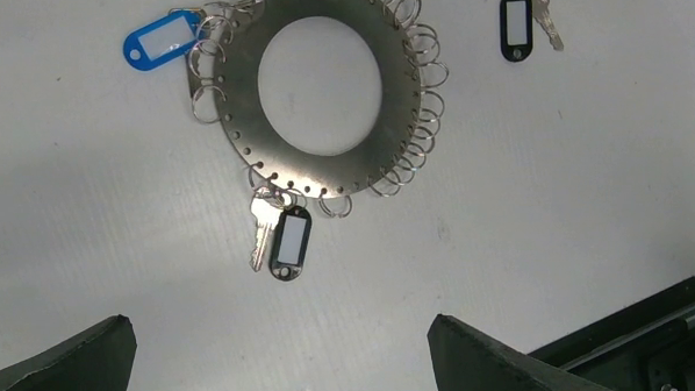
Prompt: With the gripper at the image centre, which of its sides is less likely to bump the blue tag seen at [164, 38], left or right?
(a) left
(b) right
Response: b

Prompt: To drag a cursor across this photo from the blue tag seen at [164, 38] to the black key tag seen at [287, 258], which way would you move the mouse, left or right?
(a) right
(b) left
Response: a

